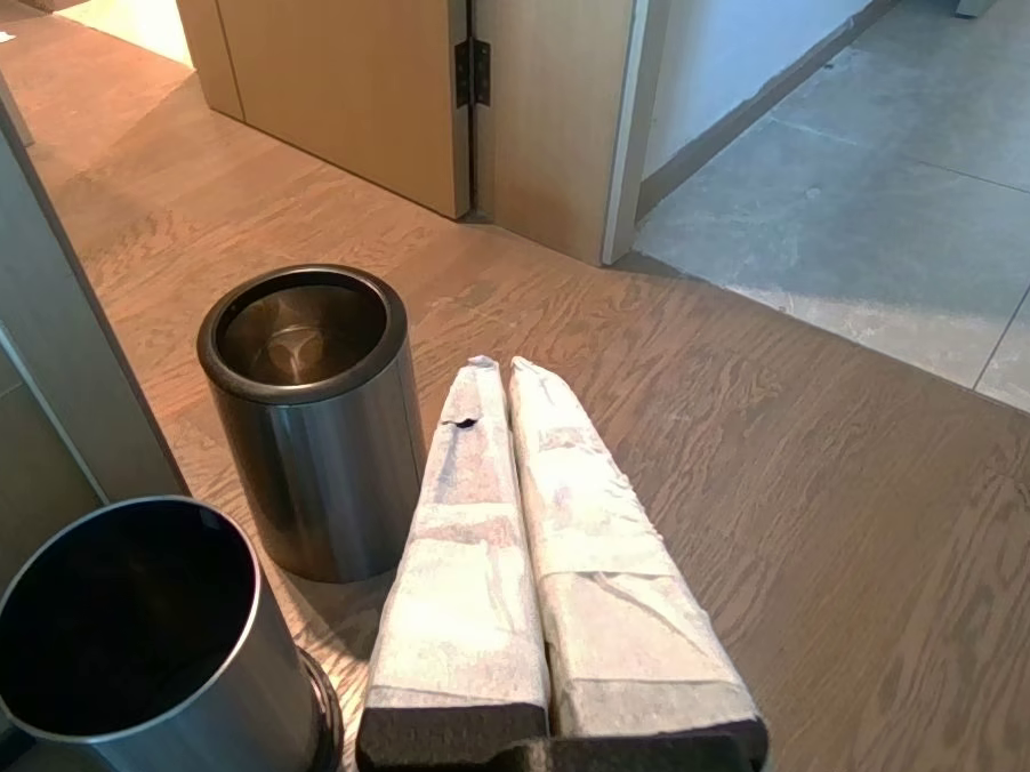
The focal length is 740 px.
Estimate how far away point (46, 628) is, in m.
0.58
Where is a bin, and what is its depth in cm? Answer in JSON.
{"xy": [308, 412], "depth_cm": 68.7}
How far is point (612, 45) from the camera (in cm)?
103.0
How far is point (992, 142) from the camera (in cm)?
153.4
